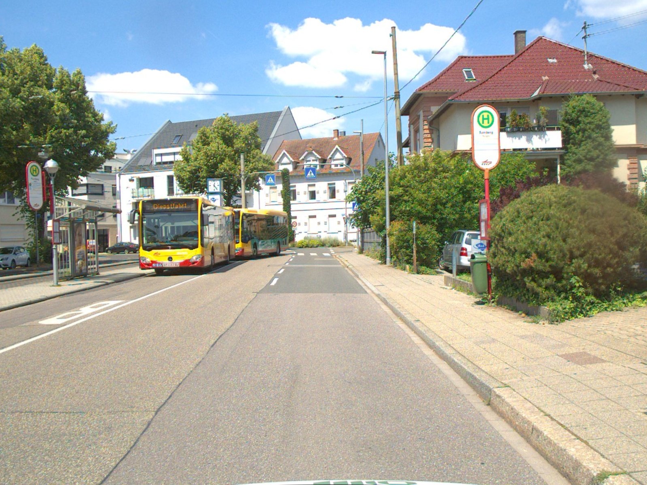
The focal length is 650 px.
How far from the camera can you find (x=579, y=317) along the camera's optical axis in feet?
30.1

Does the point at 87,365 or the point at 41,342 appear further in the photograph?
the point at 41,342

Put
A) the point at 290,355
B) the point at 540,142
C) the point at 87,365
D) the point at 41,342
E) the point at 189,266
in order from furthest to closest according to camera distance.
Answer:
the point at 540,142
the point at 189,266
the point at 41,342
the point at 290,355
the point at 87,365

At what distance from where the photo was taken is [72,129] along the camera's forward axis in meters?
43.4

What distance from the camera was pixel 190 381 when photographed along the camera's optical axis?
692 centimetres

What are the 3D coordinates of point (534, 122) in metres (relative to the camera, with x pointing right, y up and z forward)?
(10.35, 5.62, 31.85)

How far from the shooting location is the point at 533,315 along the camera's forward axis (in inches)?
388

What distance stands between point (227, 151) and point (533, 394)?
173 ft

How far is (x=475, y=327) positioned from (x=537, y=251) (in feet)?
5.40

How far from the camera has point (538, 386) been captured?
590cm

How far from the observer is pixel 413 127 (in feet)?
132

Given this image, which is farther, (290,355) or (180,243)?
(180,243)

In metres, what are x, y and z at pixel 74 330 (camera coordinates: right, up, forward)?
(-4.11, -1.39, 10.84)

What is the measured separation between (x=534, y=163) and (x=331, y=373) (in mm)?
27332

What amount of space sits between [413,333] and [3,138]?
37106mm

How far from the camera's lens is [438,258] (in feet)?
91.9

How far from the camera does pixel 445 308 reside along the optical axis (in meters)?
12.1

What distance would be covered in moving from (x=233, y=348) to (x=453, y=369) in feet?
9.76

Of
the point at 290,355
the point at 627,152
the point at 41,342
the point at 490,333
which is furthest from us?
the point at 627,152

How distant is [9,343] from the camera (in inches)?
387

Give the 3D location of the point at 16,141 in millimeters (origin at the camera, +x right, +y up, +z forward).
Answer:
(-18226, 5742, 38922)

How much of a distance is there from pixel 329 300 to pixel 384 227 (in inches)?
547

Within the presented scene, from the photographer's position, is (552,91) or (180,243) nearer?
(180,243)
